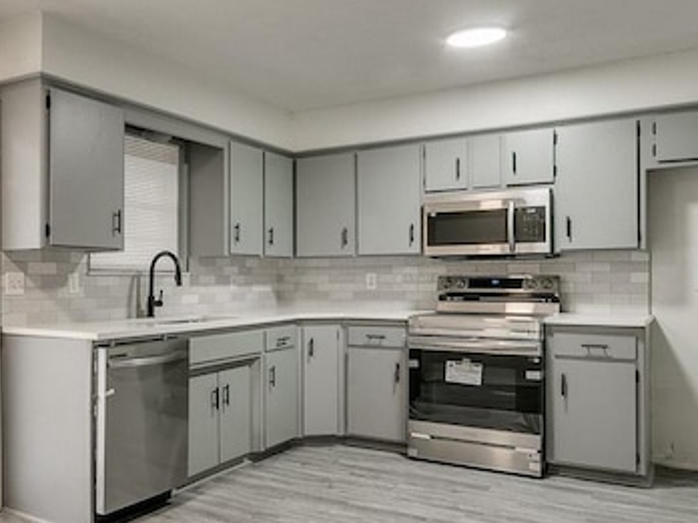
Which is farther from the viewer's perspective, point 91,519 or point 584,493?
point 584,493

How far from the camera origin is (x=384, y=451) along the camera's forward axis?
4505 mm

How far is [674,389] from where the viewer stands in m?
4.27

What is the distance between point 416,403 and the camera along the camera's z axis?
437cm

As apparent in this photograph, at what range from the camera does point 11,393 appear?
323cm

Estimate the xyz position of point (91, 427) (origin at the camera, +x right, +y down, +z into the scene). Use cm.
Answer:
(-118, 76, 296)

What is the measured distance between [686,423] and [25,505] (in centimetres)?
380

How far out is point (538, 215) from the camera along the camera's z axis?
4301mm

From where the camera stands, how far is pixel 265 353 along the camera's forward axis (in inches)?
168

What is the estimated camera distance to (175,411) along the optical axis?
338 centimetres

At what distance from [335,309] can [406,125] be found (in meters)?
1.50

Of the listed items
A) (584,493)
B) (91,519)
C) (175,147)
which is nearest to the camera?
(91,519)

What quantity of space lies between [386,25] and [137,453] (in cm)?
246

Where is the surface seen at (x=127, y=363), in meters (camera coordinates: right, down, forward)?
(-1.05, 0.48, 3.08)

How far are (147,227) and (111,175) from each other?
2.57 feet

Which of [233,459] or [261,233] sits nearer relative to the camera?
[233,459]

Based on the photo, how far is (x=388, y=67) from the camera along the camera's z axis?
413cm

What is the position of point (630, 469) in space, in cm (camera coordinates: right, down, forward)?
(155, 116, 383)

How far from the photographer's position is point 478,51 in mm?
3867

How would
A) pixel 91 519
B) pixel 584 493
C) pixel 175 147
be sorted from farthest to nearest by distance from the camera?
pixel 175 147, pixel 584 493, pixel 91 519

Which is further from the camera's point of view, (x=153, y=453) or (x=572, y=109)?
(x=572, y=109)

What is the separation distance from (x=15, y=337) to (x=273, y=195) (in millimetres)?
2238

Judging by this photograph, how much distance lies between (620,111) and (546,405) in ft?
5.86
